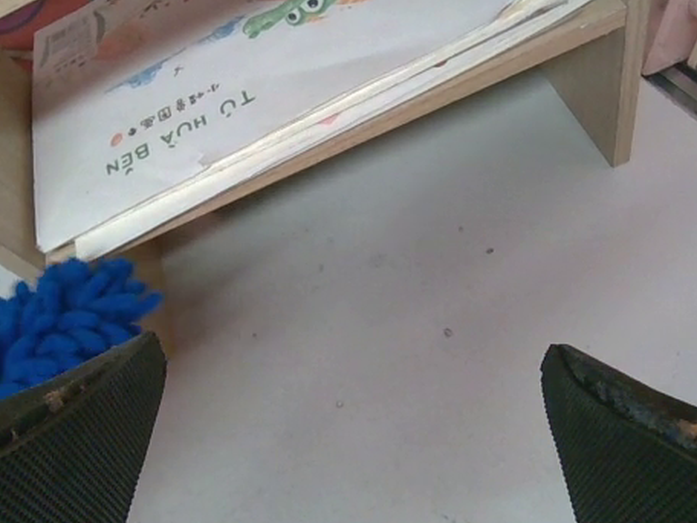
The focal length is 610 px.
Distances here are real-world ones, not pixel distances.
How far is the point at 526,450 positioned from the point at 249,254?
0.229 metres

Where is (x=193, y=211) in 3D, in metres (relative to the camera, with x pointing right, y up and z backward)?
(-0.078, 0.025, -0.306)

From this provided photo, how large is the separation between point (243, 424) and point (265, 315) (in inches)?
2.88

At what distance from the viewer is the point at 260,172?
0.295 m

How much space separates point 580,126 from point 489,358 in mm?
174

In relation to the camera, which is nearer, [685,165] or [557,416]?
[557,416]

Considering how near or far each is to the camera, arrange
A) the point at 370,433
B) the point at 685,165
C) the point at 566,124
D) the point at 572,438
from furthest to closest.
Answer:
the point at 566,124 → the point at 685,165 → the point at 370,433 → the point at 572,438

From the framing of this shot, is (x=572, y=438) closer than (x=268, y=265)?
Yes

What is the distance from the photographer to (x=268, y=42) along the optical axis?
0.316 m

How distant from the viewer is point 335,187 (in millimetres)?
441

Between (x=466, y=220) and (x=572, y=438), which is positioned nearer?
(x=572, y=438)

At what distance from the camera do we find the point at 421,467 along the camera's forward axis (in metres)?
0.326

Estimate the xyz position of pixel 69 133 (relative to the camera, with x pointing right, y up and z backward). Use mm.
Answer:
(-153, 70, -335)

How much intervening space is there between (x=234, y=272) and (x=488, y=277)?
17.7cm

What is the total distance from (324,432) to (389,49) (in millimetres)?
212

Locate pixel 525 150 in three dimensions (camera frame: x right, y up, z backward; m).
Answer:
(0.119, 0.074, -0.407)

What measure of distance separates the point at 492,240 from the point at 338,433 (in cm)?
15.3

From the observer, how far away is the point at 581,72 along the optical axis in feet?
1.201

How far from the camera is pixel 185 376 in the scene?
0.400m

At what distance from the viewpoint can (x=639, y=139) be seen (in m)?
0.385

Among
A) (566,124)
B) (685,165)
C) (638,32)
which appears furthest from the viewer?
(566,124)

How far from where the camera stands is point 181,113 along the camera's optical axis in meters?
0.313

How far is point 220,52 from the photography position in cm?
32.5
